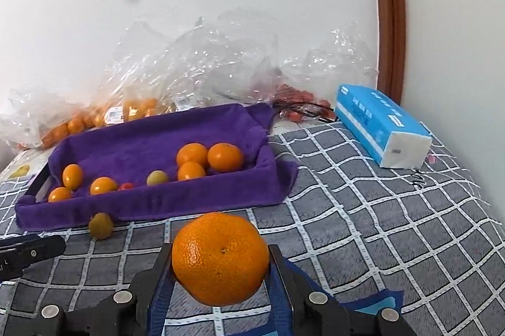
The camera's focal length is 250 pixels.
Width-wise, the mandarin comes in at 4.0 centimetres.
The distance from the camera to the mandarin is 9.6 centimetres.
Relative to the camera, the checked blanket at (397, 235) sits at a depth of 18.7 centimetres.
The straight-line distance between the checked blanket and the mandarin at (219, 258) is 19.0 centimetres.
